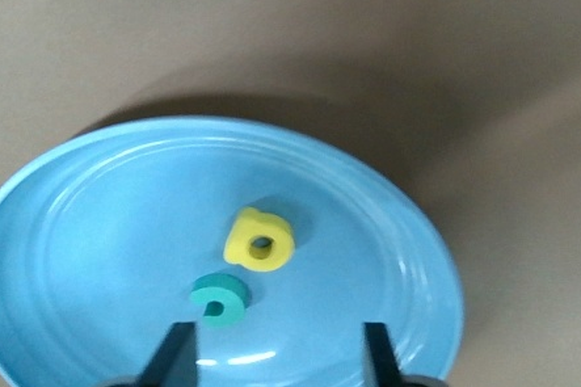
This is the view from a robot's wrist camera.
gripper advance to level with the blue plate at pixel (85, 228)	3.8 cm.
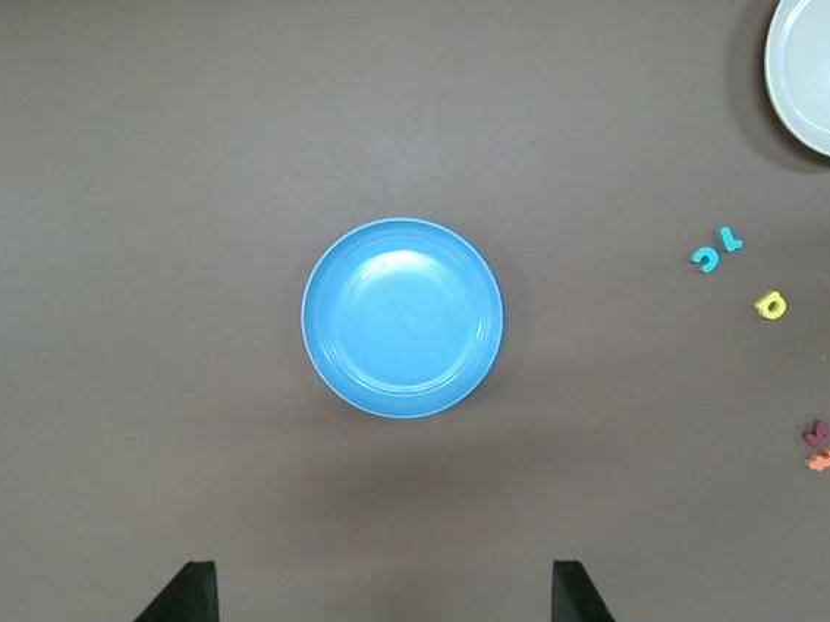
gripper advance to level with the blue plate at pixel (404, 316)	41.7 cm.
